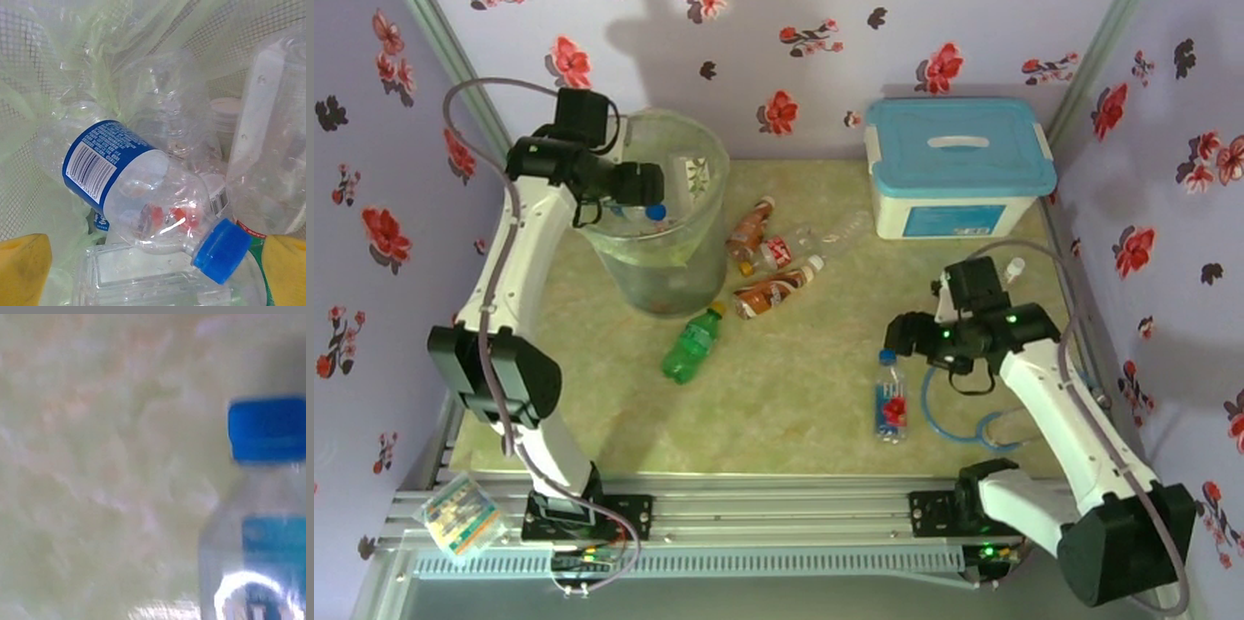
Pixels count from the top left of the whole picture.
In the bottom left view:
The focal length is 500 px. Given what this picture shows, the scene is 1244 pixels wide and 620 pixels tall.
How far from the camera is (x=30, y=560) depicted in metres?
0.292

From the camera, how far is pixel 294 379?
0.205m

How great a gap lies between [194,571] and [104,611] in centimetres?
6.1

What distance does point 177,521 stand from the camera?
24.2cm

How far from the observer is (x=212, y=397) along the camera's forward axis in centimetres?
22.4

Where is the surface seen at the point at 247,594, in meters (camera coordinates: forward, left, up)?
(0.193, -0.037, -0.049)

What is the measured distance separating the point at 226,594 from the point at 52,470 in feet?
0.398

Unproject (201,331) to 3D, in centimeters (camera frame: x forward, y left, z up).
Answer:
(22.2, -2.2, 6.0)

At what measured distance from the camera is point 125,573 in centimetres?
26.1

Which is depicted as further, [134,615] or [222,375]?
[134,615]

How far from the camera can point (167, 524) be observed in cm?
24.5

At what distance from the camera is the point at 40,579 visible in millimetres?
290

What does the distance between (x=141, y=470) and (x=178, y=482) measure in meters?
0.021

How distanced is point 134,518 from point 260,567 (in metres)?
0.078

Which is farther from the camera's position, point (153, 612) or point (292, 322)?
point (153, 612)

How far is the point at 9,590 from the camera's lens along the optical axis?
0.303 metres

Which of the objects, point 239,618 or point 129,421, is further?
point 129,421

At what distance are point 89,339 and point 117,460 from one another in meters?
0.061

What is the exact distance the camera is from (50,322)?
26.0cm

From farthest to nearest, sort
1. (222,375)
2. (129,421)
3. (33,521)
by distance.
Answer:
(33,521) > (129,421) > (222,375)

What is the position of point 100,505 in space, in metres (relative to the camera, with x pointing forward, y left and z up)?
(0.263, 0.027, -0.020)

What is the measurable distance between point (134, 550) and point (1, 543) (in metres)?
0.089

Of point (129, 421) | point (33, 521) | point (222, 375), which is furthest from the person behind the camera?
point (33, 521)
